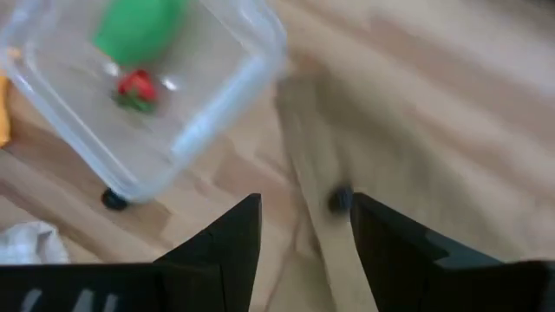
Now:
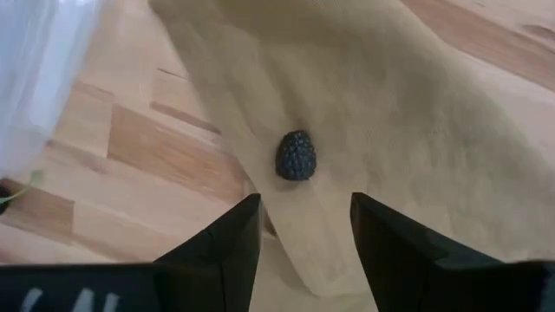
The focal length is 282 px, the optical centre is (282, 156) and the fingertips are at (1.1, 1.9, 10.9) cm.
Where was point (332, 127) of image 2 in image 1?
[367, 181]
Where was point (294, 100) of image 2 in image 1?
[346, 161]
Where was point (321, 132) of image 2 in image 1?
[360, 183]
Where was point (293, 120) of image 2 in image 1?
[343, 173]
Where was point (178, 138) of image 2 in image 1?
[265, 177]
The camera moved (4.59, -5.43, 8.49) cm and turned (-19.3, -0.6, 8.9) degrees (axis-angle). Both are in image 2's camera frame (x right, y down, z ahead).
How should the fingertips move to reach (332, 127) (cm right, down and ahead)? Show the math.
Same point in image 1: (367, 181)
Lens distortion: small
Corrected for the turn = (367, 181) rotated by (19.3, 0.6, -8.9) degrees = (369, 70)
Disparity in y = 70 - 127 = -57 px
Pixels from centre = 70 - 156 = -86 px
Depth = (focal length * move down - pixels from centre * move ahead) / disparity = (282 * (-5.43) - (-86) * 8.49) / (-57) = (-1531.26 - (-730.14)) / (-57) = -801.12 / (-57) = 14.1 cm
Right of the camera = (x - centre x) * depth / focal length = (332 - 282) * 14.1 / 282 = 2.5 cm
Down from the camera = (y - centre y) * depth / focal length = (127 - 156) * 14.1 / 282 = -1.4 cm
From the fingertips = (right, down, depth) - fingertips = (2.5, -1.4, 14.1) - (1.1, 1.9, 10.9) = (1.4, -3.3, 3.2) cm
Would closing now pinch that exact spot? no
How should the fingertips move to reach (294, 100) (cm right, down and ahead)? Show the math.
Same point in image 1: (346, 161)
Lens distortion: small
Corrected for the turn = (346, 161) rotated by (19.3, 0.6, -8.9) degrees = (345, 52)
Disparity in x = 345 - 294 = 51 px
Pixels from centre = 345 - 282 = 63 px
Depth = (focal length * move right - pixels from centre * move ahead) / disparity = (282 * 4.59 - 63 * 8.49) / 51 = (1294.38 - 534.87) / 51 = 759.51 / 51 = 14.9 cm
Right of the camera = (x - centre x) * depth / focal length = (294 - 282) * 14.9 / 282 = 0.6 cm
Down from the camera = (y - centre y) * depth / focal length = (100 - 156) * 14.9 / 282 = -3.0 cm
From the fingertips = (right, down, depth) - fingertips = (0.6, -3.0, 14.9) - (1.1, 1.9, 10.9) = (-0.5, -4.9, 4.0) cm
Would closing now pinch that exact spot? no
